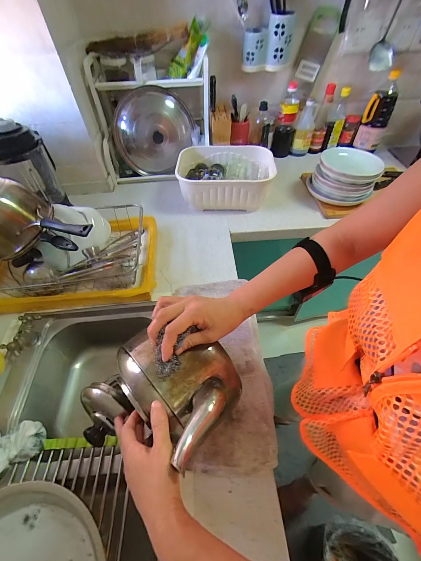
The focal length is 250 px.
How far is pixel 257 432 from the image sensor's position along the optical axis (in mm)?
448

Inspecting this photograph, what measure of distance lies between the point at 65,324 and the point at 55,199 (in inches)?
18.61

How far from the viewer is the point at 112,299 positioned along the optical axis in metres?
0.643

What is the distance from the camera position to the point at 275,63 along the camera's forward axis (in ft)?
2.883

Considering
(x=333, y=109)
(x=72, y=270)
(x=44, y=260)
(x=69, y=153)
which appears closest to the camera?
(x=72, y=270)

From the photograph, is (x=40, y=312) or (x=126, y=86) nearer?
(x=40, y=312)

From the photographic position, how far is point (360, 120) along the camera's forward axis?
1063 millimetres

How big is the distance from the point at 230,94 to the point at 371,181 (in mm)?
620

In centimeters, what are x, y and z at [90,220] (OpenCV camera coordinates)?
(-35.3, -17.7, 72.6)

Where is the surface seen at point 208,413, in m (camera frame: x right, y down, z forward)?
(-0.003, 0.168, 0.311)

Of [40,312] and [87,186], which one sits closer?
[40,312]

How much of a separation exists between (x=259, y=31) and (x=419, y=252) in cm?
99.9

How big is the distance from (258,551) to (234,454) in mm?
124

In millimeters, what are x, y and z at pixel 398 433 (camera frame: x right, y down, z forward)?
(159, 130, 210)

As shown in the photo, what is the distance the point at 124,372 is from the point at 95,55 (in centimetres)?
103.4

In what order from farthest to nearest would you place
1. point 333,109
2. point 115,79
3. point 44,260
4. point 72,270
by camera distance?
1. point 333,109
2. point 115,79
3. point 44,260
4. point 72,270

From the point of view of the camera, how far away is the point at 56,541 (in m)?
0.370

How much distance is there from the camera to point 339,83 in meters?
0.974

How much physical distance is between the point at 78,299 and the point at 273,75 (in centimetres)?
104.3

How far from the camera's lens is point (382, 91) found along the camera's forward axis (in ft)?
3.314

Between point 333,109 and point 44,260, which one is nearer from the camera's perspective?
point 44,260

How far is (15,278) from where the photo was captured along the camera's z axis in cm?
67.5

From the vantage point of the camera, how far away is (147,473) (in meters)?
0.264
